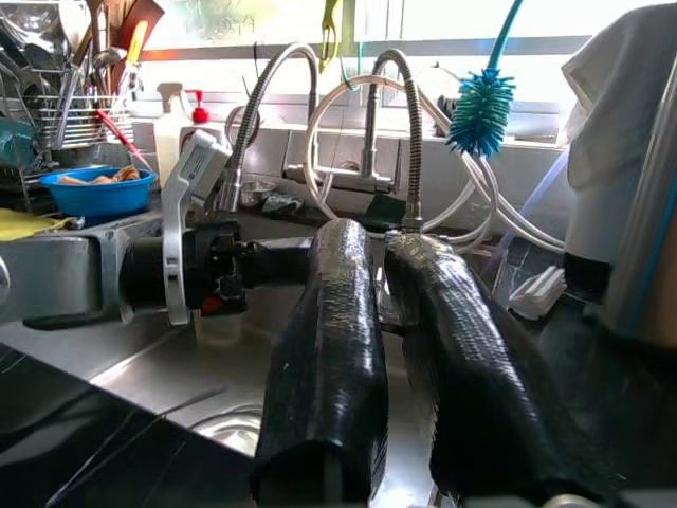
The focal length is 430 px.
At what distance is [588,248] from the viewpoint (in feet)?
1.399

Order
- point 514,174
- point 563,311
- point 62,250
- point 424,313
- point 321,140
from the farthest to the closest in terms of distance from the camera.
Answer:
point 321,140 → point 514,174 → point 563,311 → point 62,250 → point 424,313

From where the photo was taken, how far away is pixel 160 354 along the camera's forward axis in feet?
2.328

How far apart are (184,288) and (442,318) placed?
0.231 metres

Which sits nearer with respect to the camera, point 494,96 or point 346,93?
point 494,96

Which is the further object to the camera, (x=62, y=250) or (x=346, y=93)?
(x=346, y=93)

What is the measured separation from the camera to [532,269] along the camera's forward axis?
18.79 inches

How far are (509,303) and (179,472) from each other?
31.3 centimetres

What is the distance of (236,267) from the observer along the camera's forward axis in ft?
0.902

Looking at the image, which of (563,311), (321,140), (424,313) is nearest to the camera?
(424,313)

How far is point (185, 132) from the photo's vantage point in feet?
2.415

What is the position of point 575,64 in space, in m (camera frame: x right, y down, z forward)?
(0.233, -0.178, 0.410)

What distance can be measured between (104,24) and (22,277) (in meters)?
0.669

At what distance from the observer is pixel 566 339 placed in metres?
0.346

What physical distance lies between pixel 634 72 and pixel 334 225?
0.404 meters

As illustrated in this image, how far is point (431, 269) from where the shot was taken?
2.90 inches

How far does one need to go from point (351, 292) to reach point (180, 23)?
895 millimetres

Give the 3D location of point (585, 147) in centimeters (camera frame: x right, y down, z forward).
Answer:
(23.5, -9.2, 39.6)

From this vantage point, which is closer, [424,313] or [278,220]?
[424,313]

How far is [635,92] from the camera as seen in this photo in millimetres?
366

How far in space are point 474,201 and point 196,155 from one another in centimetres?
40.9

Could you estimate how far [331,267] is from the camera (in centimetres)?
7.5

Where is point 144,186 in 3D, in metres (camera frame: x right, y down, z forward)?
(-0.322, -0.096, 0.692)
